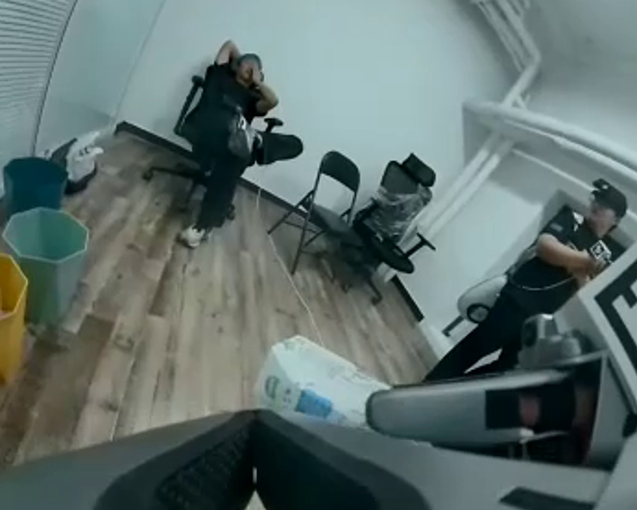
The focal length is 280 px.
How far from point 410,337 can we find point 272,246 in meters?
1.408

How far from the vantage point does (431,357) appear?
2.280 meters

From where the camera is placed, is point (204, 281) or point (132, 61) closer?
point (204, 281)

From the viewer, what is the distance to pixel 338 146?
2536 millimetres

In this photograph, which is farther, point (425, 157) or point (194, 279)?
point (425, 157)

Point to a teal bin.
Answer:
(50, 261)

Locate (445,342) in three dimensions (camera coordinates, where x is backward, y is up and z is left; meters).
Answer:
(-2.584, -0.819, -1.254)

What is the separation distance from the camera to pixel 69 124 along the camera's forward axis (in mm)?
1076

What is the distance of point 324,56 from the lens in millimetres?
2089

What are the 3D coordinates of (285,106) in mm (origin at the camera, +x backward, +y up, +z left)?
(-2227, 1269, 242)

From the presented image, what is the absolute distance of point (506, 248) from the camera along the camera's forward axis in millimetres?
2456

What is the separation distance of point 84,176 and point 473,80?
3363 mm

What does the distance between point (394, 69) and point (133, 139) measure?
234.5 cm

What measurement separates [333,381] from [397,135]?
9.324ft

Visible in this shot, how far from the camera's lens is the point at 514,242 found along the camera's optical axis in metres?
2.415

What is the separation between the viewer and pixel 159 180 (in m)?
1.670

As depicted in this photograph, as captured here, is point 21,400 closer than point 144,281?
Yes

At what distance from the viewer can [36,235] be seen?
20.96 inches
